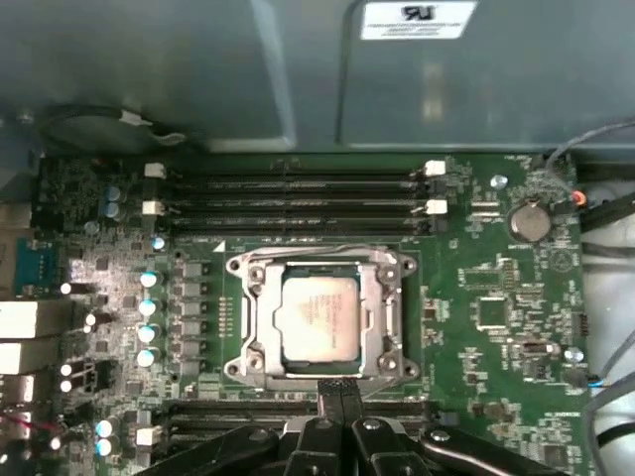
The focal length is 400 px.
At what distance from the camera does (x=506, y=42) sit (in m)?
0.123

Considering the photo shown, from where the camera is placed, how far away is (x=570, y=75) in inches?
5.66

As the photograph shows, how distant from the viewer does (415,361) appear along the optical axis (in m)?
0.209

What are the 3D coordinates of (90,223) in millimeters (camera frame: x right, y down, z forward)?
(-125, -10, 217)

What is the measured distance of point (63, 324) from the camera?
0.208 m

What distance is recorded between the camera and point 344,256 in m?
0.213

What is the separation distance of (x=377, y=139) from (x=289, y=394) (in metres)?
0.142

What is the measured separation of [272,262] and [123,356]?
9.6cm

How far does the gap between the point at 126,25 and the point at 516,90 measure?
0.142 m

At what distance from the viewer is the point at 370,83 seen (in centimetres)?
14.9

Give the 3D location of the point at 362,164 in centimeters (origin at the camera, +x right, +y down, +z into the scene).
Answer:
(2.6, -4.3, 21.9)

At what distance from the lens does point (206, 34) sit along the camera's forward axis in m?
0.124

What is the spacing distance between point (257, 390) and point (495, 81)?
17.9 cm

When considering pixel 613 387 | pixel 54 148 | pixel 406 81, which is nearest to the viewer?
pixel 406 81

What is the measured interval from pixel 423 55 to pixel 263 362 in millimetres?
158

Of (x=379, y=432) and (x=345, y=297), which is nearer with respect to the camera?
(x=379, y=432)

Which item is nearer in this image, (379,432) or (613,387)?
(379,432)

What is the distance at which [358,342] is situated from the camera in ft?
0.667

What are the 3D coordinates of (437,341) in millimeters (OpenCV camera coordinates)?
(65, 53, 210)

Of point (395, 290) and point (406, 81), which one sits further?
point (395, 290)

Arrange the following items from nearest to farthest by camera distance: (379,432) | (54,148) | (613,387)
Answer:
(379,432) < (613,387) < (54,148)

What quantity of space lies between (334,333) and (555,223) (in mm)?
136

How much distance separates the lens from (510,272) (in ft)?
0.700
